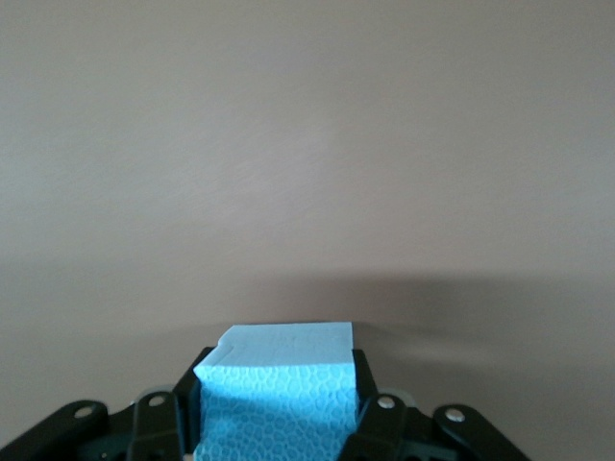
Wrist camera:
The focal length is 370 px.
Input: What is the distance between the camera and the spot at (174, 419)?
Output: The range from the camera to the spot at (174, 419) is 11cm.
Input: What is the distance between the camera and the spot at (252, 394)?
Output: The spot at (252, 394) lies at roughly 13cm from the camera.
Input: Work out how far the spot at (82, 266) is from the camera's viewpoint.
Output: The distance between the camera and the spot at (82, 266) comes out to 21cm.
